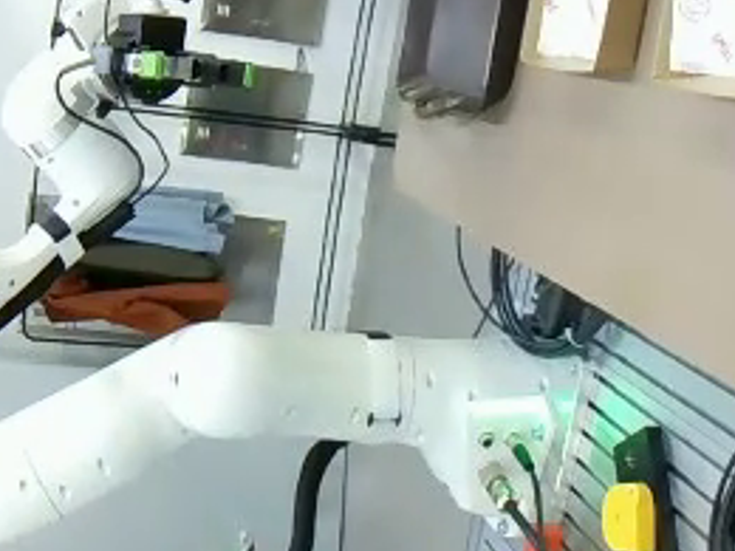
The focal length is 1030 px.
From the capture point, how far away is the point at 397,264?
394.1cm

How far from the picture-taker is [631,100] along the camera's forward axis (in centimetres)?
63.6

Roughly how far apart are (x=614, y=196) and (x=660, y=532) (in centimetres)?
30.8

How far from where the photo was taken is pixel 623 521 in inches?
31.84

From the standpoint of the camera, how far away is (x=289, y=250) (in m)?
4.332

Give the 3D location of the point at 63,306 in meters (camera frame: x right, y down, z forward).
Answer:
(-1.213, 0.119, 3.976)

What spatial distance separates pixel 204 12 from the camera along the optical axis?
13.326ft

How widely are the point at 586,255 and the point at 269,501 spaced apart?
406.2 centimetres

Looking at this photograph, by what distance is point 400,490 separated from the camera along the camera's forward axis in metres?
3.753

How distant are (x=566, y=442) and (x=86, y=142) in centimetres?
57.8

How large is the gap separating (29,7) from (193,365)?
3.422 m

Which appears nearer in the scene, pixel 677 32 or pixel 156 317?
pixel 677 32

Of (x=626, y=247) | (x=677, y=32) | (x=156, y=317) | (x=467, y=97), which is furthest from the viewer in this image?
(x=156, y=317)

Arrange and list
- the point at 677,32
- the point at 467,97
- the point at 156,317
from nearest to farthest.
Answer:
the point at 677,32, the point at 467,97, the point at 156,317

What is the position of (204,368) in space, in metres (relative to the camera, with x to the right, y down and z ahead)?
(-0.150, 0.084, 0.931)

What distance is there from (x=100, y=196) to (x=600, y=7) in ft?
1.969

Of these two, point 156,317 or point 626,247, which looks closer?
point 626,247

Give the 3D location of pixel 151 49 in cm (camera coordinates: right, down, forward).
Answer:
(-21.8, -22.2, 99.2)

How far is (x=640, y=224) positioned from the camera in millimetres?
611

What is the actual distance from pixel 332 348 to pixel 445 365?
0.113 m

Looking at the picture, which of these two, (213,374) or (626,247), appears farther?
(213,374)

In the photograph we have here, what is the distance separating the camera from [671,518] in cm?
79.5

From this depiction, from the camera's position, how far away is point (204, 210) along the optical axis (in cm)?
411.3
